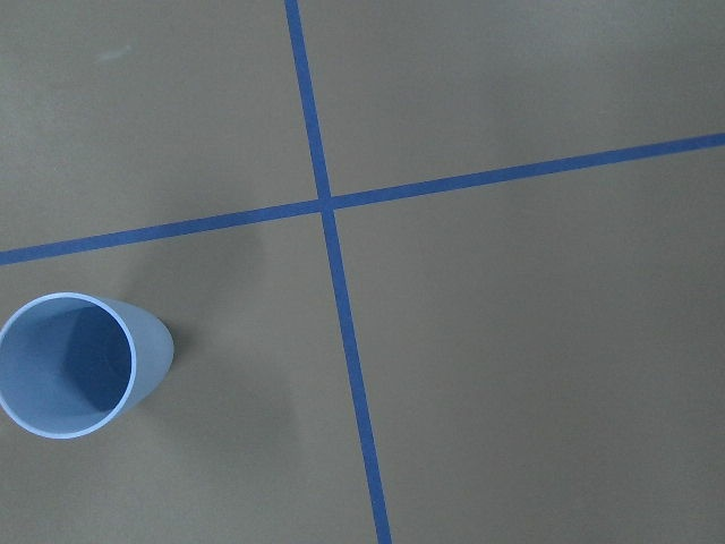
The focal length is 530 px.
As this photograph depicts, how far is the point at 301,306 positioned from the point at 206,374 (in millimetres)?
86

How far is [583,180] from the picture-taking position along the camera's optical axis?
41.1 cm

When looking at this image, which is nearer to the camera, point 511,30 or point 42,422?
point 42,422

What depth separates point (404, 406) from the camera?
1.295ft

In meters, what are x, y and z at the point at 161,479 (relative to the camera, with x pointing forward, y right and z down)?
(0.385, -0.147, 0.150)

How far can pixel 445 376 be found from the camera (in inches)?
15.63

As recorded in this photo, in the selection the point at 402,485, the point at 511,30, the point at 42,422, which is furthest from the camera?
the point at 511,30

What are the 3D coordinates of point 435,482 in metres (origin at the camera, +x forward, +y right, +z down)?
(0.392, 0.054, 0.154)

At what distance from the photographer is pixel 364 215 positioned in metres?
0.403

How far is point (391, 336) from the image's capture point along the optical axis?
0.398 metres

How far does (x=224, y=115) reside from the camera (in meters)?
0.404

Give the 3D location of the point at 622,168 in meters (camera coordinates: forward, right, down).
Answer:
(0.412, 0.203, -0.084)

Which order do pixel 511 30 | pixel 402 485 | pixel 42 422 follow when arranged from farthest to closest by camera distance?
pixel 511 30
pixel 402 485
pixel 42 422

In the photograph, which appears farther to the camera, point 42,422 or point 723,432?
point 723,432

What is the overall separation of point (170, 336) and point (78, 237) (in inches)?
4.02

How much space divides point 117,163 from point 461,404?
12.48 inches

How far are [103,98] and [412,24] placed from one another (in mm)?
245

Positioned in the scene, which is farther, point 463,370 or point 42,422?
point 463,370

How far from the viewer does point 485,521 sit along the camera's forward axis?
0.391 m

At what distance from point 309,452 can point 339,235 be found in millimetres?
164

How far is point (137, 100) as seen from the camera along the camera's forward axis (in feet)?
1.320

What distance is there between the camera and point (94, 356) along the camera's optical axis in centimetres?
37.9

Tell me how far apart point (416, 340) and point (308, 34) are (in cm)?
25.1
